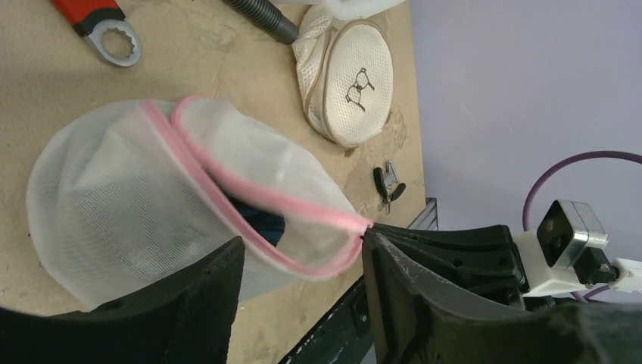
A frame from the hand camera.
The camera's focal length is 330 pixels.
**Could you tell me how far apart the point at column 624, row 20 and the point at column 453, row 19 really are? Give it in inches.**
10.0 in

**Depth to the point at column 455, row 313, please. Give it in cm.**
6.4 cm

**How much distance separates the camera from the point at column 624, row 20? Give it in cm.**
49.4 cm

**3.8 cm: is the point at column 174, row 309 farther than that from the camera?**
yes

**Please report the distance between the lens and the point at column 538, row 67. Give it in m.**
0.573 m

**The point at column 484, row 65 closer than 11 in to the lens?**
no

